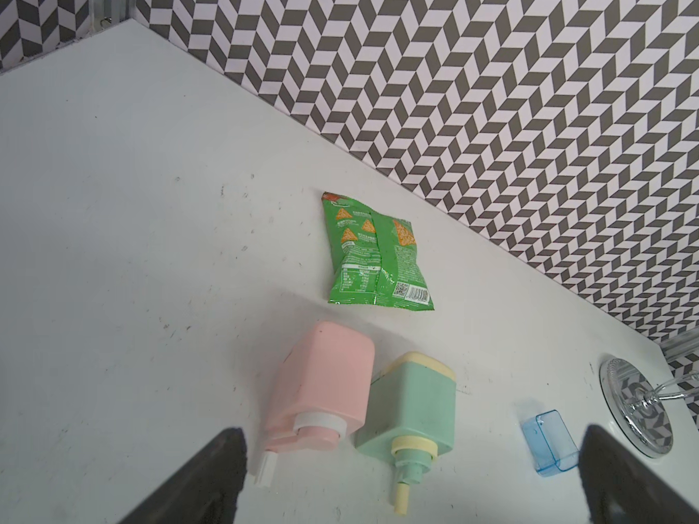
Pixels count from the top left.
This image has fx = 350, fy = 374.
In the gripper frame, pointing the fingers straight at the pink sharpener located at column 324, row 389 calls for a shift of 46 mm left and 107 mm down.
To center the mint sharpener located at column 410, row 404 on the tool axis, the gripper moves 14 mm right and 143 mm down.
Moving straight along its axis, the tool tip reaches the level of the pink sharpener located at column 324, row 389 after 106 mm.
